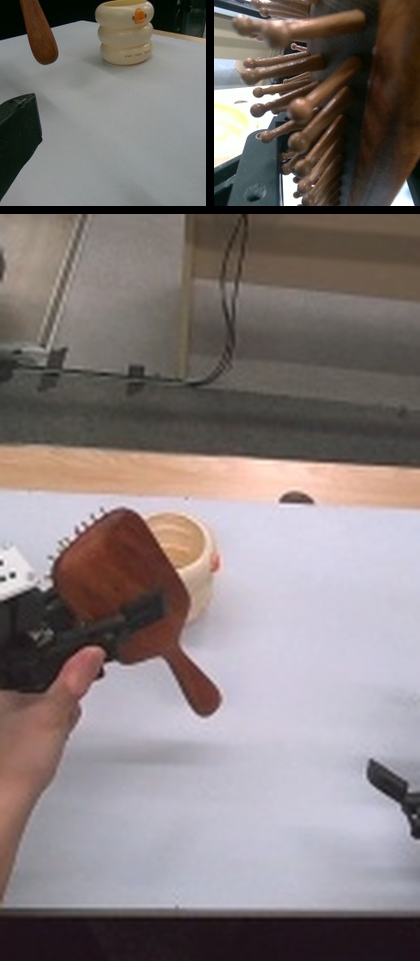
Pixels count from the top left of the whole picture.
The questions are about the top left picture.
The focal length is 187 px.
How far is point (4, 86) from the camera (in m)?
0.314
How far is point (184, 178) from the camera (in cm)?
15.6
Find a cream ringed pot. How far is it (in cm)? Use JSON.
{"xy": [124, 32], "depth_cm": 30.7}
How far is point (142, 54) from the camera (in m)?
0.333
